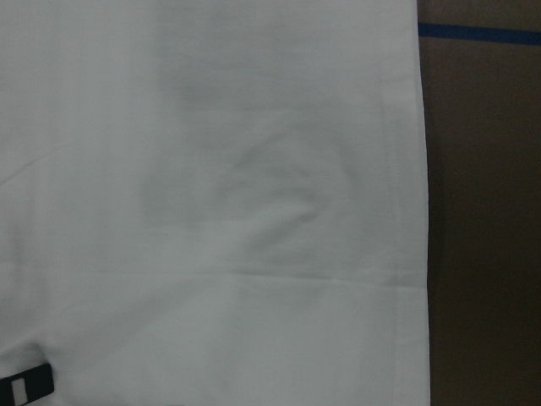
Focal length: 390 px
Prompt: How far does the spot at pixel [183, 372] lie from the point of view of this shot? Answer in a sentence.
Response: It's 28.8 cm away.

Prompt: Depth estimate for the spot at pixel [425, 178], please. Answer in a sentence.
Response: Its depth is about 27.3 cm.

Prompt: what depth is the spot at pixel [402, 16] at
Answer in a sentence.
Response: It's about 28.4 cm away.

Prompt: Tell me the distance from the camera to the spot at pixel [426, 290]. Tell me briefly.
Response: About 27.2 cm from the camera.

Prompt: Guess how far the spot at pixel [168, 375] is from the lens. Answer in a sentence.
Response: It's about 28.8 cm away.

